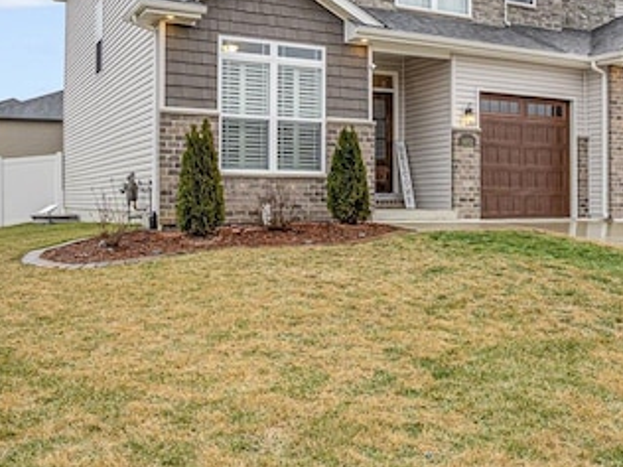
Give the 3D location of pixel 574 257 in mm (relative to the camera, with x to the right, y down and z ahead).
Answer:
(3106, 286, 8718)

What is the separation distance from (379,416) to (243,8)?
9745mm

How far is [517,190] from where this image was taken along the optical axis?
51.0 ft

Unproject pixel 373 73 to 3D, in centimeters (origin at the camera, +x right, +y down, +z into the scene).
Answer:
(128, -329, 1555)

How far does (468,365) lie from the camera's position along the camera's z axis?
17.2 ft

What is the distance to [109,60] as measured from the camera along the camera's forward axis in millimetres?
16278

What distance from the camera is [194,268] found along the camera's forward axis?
28.1 feet

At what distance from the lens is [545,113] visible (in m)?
15.8

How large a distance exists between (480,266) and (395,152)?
27.0 feet

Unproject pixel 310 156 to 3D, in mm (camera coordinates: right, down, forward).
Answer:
(4, -1350, 13407)

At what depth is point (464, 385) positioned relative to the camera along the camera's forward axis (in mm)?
4900

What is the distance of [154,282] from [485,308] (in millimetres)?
3425

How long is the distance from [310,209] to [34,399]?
8534 millimetres

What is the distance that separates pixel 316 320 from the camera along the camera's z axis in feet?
21.1

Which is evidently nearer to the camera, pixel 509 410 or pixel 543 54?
pixel 509 410

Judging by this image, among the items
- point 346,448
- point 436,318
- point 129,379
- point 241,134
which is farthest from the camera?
point 241,134

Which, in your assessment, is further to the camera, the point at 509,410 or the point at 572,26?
the point at 572,26

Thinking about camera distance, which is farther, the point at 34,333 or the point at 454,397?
the point at 34,333

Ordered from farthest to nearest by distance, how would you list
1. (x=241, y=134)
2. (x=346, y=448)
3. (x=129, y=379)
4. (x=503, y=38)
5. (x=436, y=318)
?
(x=503, y=38) → (x=241, y=134) → (x=436, y=318) → (x=129, y=379) → (x=346, y=448)

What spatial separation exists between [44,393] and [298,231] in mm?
6307

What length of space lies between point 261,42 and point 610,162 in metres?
7.83

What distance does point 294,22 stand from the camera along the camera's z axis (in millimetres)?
13161

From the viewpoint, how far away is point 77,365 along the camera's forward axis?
5.70 meters
